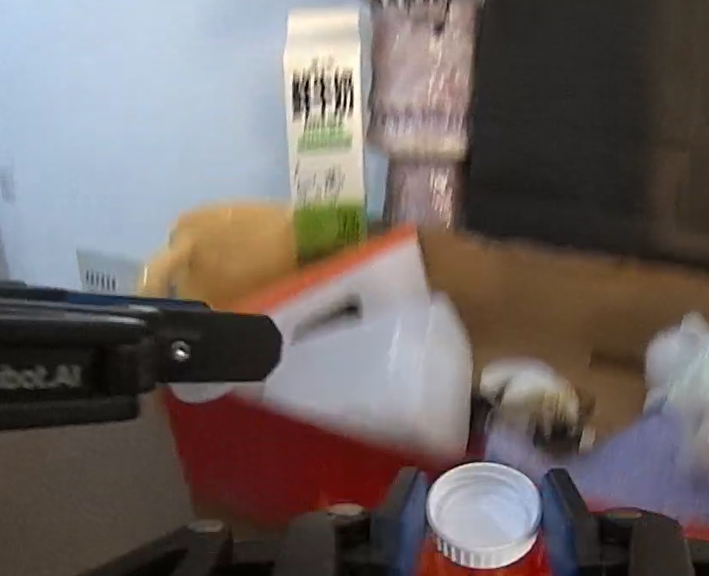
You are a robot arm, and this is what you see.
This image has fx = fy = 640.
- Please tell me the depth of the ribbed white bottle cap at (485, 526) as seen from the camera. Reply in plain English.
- The scene depth at the ribbed white bottle cap at (485, 526) is 4.6 inches.
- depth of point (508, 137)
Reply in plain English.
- From where the picture was taken, point (508, 137) is about 21.4 inches away.
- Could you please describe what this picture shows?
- A slightly blurry view from a robot gripper shows a white-capped red item at the bottom, with a red box, white containers, a tall carton, pink packaging and other household items behind it.
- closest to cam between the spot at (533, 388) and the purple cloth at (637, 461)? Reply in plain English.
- From the camera's viewpoint, the closer of the spot at (533, 388) and the purple cloth at (637, 461) is the purple cloth.
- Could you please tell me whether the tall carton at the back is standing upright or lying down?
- Standing upright
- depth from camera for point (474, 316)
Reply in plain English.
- Measured from the camera, point (474, 316) is 16.9 inches away.
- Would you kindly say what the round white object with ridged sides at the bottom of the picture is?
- A bottle cap
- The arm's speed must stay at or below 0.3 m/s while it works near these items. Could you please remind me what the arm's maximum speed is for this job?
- The arm's maximum speed is 0.3 m/s.
